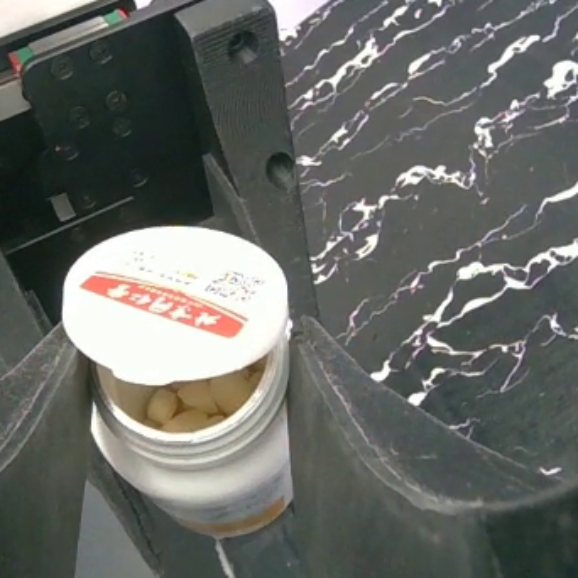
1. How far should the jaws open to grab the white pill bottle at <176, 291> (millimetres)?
33 mm
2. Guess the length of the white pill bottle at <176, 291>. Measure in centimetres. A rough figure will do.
6 cm
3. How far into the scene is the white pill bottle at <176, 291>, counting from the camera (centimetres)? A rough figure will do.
13 cm
